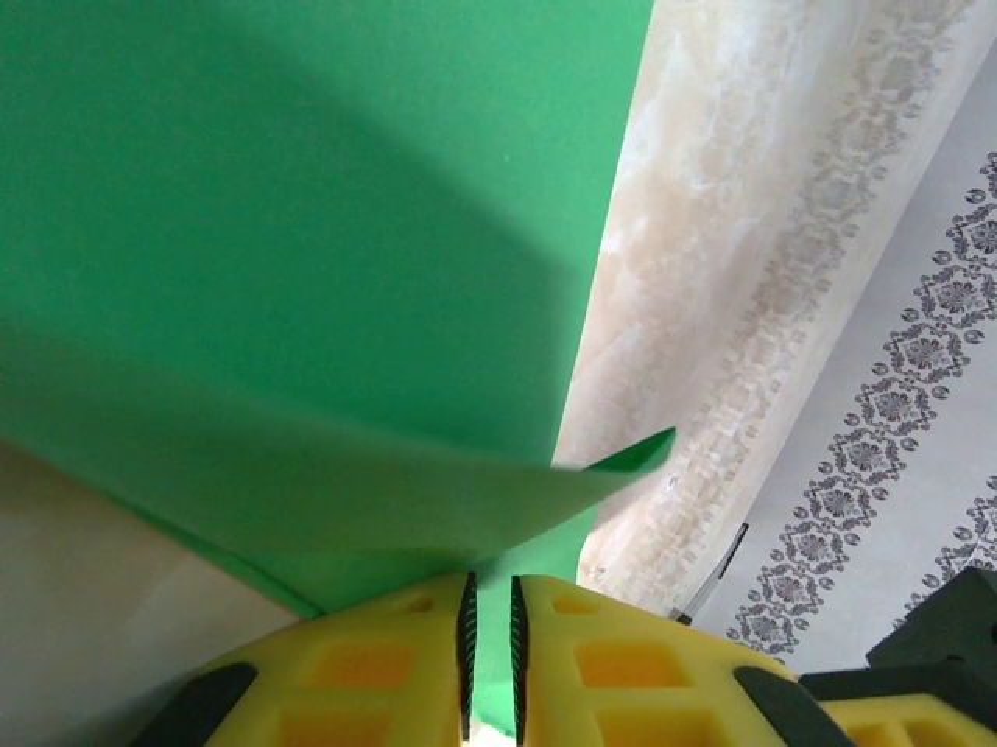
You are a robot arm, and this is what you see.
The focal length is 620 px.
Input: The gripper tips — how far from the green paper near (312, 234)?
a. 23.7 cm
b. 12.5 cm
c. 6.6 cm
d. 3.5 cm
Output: c
